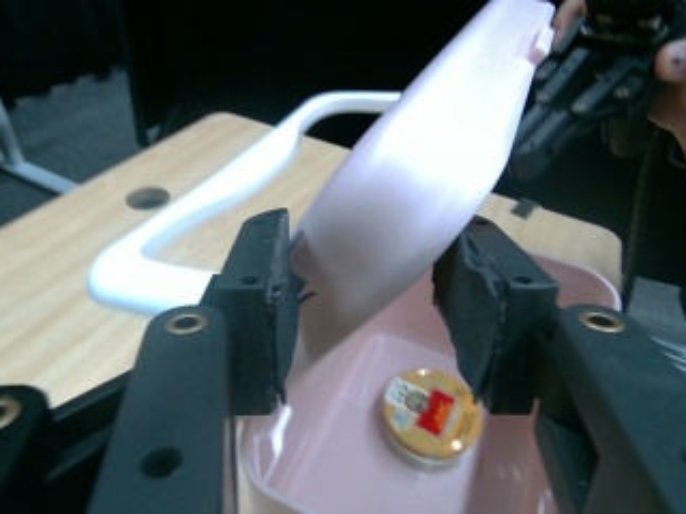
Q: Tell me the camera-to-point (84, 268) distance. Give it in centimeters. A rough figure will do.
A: 44
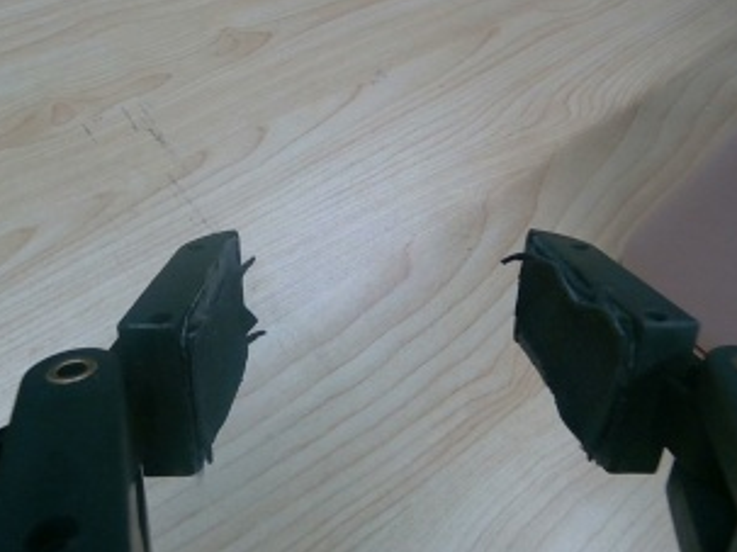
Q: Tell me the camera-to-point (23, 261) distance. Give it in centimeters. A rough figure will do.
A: 21
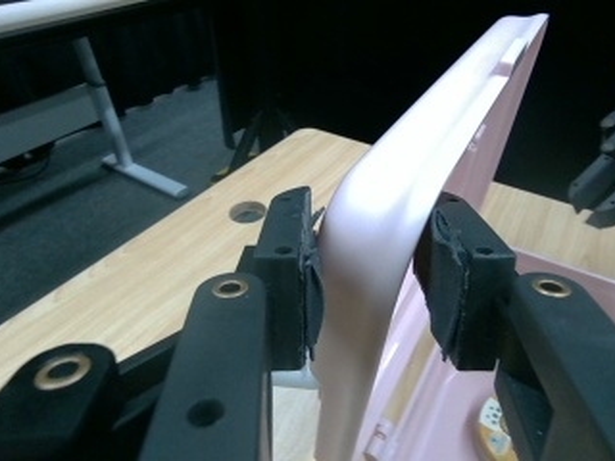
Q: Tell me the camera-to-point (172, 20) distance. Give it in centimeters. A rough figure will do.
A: 213
